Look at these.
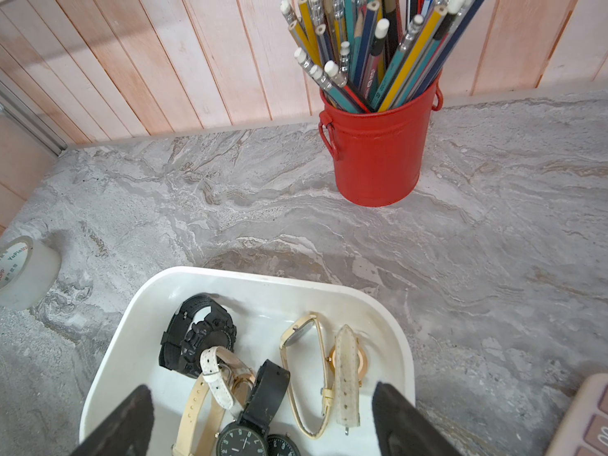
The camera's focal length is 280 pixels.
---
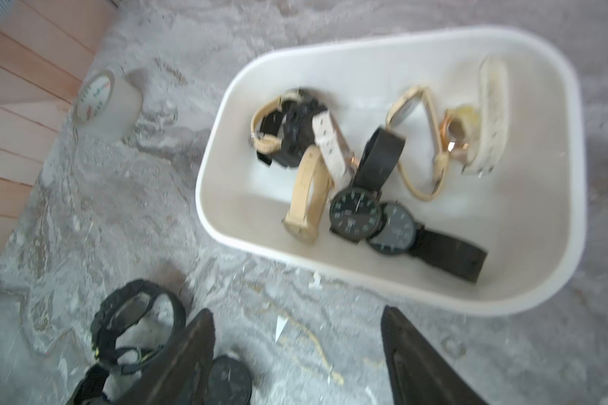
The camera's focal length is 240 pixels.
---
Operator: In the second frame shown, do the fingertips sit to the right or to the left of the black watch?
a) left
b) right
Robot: a
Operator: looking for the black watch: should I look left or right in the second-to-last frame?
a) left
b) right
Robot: a
